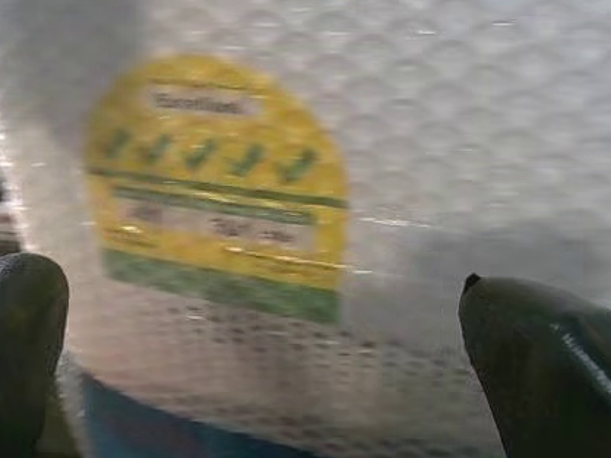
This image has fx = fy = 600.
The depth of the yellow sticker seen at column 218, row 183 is 16 centimeters.
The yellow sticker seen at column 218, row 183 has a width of 8 centimeters.
